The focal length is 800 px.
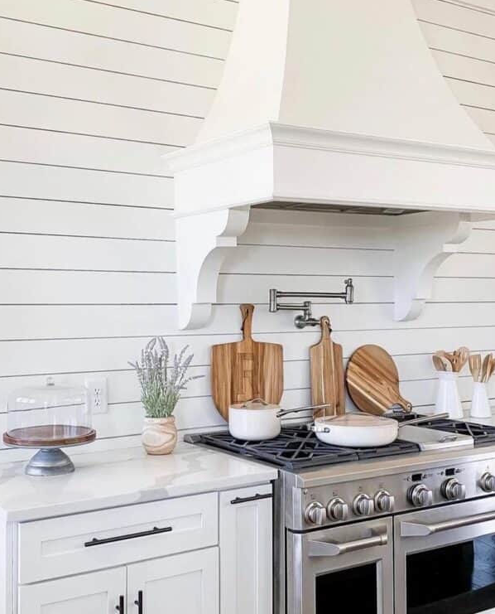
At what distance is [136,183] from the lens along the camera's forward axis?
2.73 meters

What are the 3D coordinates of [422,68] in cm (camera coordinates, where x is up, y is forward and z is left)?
(84, 285, -62)

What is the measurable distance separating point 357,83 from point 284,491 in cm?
135

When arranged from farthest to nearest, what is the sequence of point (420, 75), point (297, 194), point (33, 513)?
point (420, 75) → point (297, 194) → point (33, 513)

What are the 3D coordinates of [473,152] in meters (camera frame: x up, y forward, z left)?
(0.53, 2.75, -0.78)

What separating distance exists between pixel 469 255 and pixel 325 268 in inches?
33.3

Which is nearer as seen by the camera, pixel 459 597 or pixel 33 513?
pixel 33 513

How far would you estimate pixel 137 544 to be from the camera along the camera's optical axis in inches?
83.2

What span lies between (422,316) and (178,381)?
122 centimetres

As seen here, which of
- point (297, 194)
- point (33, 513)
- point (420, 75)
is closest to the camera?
point (33, 513)

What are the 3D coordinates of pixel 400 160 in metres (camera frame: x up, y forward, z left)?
(0.48, 2.61, -0.50)

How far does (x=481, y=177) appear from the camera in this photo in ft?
9.27

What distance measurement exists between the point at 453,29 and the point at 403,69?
952 millimetres

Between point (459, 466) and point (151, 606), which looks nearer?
point (151, 606)

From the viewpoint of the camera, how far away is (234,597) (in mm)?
2268

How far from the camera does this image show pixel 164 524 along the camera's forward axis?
85.2 inches

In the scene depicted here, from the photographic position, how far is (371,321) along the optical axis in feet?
10.9

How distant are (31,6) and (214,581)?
6.03ft

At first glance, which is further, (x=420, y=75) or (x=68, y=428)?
(x=420, y=75)

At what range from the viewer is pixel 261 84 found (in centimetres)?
259

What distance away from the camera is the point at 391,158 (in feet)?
8.48

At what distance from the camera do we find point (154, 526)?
2147mm

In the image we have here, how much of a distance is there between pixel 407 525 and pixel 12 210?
1.57m
